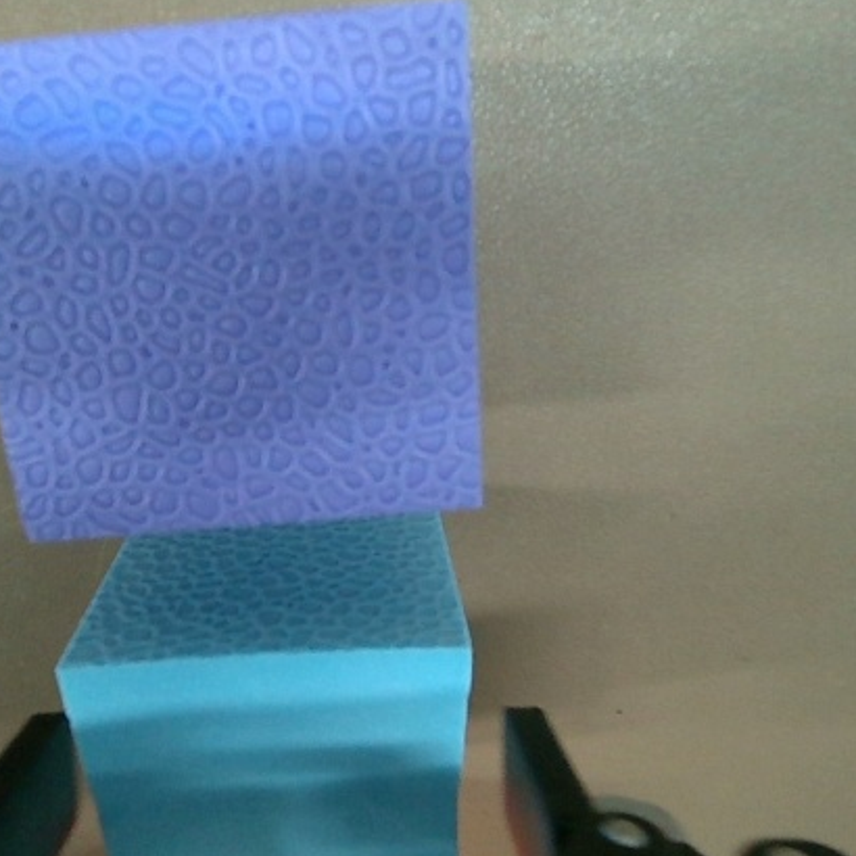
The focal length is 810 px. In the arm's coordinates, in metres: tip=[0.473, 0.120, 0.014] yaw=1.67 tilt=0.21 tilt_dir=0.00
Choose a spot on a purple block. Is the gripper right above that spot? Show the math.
Purple block: at (216, 218)
Where the gripper would land: (290, 735)
Offset right in the picture ≈ -0.002 m
Offset up in the picture ≈ 0.104 m
Picture right, in the arm's axes = (cos(yaw), sin(yaw)) = (cos(1.67), sin(1.67)) = (-0.099, 0.995)
Picture up, in the arm's axes = (-sin(yaw), cos(yaw)) = (-0.995, -0.099)
Move = offset right × picture right + offset up × picture up = -0.002 × (-0.099, 0.995) + 0.104 × (-0.995, -0.099) = (-0.103, -0.012) m
Target = tip + move = (0.473, 0.120) + (-0.103, -0.012) = (0.370, 0.108) m
Distance to move = √((-0.103)² + (-0.012)²) = 0.104 m
Lined up (within 0.02 m)? 0.104 ≥ 0.02, so no
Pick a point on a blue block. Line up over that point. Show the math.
Blue block: at (266, 679)
Where the gripper would land: (290, 735)
Offset right in the picture ≈ 0.000 m
Offset up in the picture ≈ 0.040 m
Picture right, in the arm's axes = (cos(yaw), sin(yaw)) = (cos(1.67), sin(1.67)) = (-0.099, 0.995)
Picture up, in the arm's axes = (-sin(yaw), cos(yaw)) = (-0.995, -0.099)
Move = offset right × picture right + offset up × picture up = 0.000 × (-0.099, 0.995) + 0.040 × (-0.995, -0.099) = (-0.040, -0.004) m
Target = tip + move = (0.473, 0.120) + (-0.040, -0.004) = (0.433, 0.116) m
Distance to move = √((-0.040)² + (-0.004)²) = 0.040 m
Already lined up (within 0.02 m)? 0.040 ≥ 0.02, so no
